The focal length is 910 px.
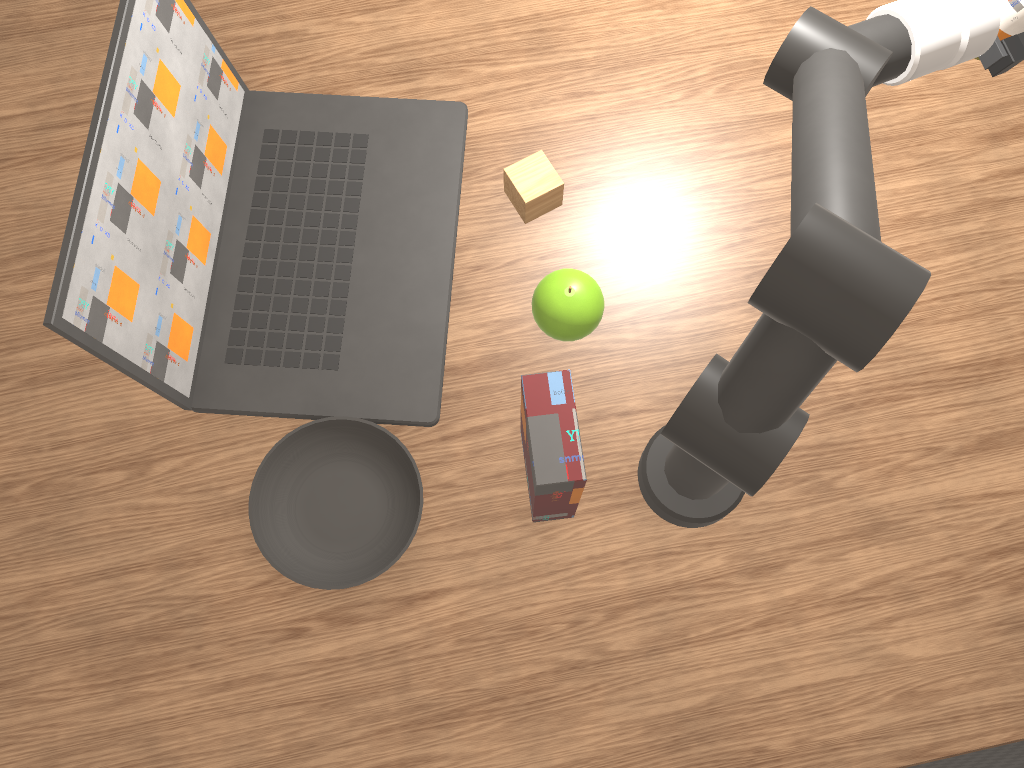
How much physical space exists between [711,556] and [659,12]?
0.604 metres

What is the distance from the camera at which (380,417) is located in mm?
871

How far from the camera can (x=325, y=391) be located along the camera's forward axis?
0.879 m

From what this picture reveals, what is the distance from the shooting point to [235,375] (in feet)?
2.903

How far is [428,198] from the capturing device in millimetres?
942

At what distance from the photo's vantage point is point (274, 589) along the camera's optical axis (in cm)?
83.4

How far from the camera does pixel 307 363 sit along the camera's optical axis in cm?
88.7

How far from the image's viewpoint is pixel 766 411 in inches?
24.73

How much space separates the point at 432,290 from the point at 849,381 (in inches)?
16.49

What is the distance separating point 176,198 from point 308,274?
0.143m

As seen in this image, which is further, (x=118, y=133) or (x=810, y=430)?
(x=810, y=430)

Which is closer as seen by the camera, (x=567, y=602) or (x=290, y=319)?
(x=567, y=602)

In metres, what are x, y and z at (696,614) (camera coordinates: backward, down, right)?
(-0.825, 0.208, 0.167)

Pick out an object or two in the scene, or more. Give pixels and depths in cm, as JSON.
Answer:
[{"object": "laptop", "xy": [259, 235], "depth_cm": 92.9}, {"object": "cube", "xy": [533, 186], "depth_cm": 90.9}]

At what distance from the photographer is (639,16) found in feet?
3.358

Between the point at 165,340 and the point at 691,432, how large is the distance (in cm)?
47.7

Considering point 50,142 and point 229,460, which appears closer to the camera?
point 229,460

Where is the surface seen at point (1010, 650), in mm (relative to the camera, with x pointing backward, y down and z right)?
(-814, 237, 444)
